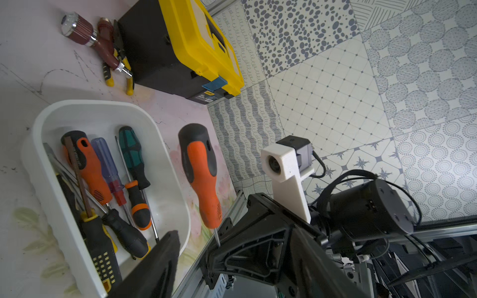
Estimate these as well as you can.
(1) What's the physical length of the handle at (x=199, y=163)?
A: 133 millimeters
B: 339 millimeters
C: 83 millimeters
D: 212 millimeters
Solution: C
(2) Would a ruler show the handle at (x=199, y=163) as wider than 50 millimeters?
A: Yes
B: No
Solution: B
(3) The white storage box at (x=98, y=117) — depth?
A: 127 millimeters
B: 523 millimeters
C: 258 millimeters
Solution: C
(4) What's the z-distance of the handle at (x=199, y=163) from the camera?
A: 119 millimeters
B: 65 millimeters
C: 36 millimeters
D: 20 millimeters
Solution: A
